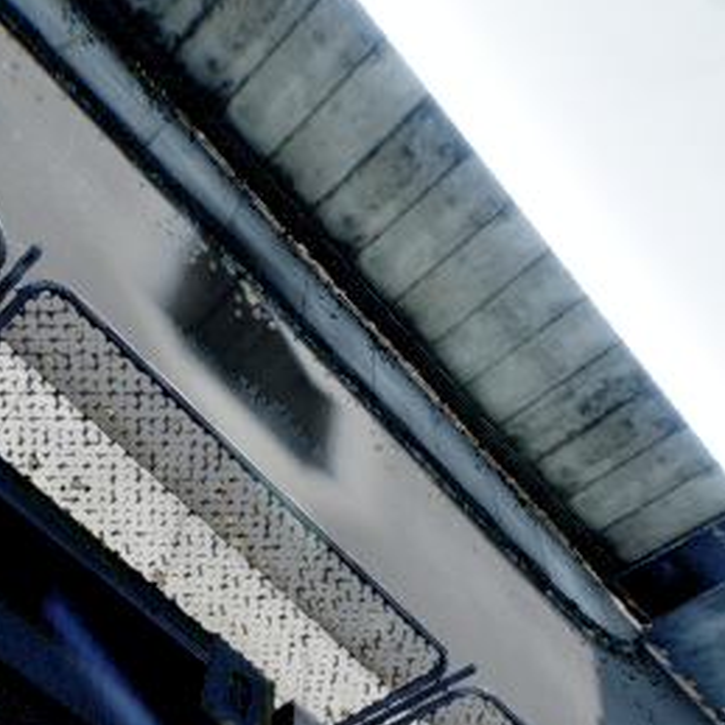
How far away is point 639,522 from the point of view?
2125 centimetres

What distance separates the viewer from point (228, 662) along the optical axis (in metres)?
2.26

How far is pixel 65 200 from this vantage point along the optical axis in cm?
1162

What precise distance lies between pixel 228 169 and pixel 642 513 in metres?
11.7

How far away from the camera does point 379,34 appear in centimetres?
1731

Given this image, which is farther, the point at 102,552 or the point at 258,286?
the point at 258,286

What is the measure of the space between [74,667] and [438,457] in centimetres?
1544

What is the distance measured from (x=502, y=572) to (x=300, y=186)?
8.18 meters

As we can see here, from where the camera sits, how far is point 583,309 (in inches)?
760

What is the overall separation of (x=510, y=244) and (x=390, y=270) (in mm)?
2265

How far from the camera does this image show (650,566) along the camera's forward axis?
21606mm

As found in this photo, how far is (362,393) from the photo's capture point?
1653 cm

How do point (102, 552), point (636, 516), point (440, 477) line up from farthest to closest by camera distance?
point (636, 516), point (440, 477), point (102, 552)

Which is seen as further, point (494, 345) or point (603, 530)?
point (603, 530)

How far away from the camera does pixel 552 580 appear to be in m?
18.3

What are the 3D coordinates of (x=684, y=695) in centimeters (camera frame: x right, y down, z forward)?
(785, 825, 2236)

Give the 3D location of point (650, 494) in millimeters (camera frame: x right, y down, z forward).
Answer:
(6230, 3075, 20977)

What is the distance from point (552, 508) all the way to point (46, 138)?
13672mm

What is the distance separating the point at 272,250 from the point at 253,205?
1.31 m

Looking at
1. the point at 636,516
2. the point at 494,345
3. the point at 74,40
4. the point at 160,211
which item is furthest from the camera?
the point at 636,516

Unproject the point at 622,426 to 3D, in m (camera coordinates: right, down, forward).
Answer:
(5.36, 1.56, 20.32)

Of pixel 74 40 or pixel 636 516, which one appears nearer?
pixel 74 40

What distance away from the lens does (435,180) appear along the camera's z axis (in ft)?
59.9
